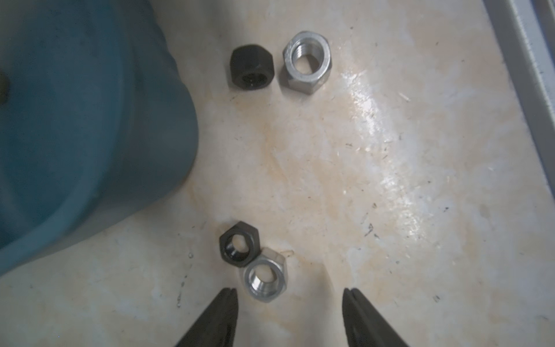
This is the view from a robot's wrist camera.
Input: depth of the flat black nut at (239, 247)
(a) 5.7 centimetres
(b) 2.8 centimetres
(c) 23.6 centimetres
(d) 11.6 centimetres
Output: (d) 11.6 centimetres
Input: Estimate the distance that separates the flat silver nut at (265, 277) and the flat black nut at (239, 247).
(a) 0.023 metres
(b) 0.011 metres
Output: (a) 0.023 metres
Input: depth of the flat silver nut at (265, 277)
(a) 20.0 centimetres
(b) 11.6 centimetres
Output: (b) 11.6 centimetres
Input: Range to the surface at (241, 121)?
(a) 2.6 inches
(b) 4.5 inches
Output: (b) 4.5 inches
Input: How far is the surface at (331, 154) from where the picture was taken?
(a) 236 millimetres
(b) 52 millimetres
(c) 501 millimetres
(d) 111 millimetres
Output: (d) 111 millimetres
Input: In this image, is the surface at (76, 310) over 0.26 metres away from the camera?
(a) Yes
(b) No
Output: (b) No
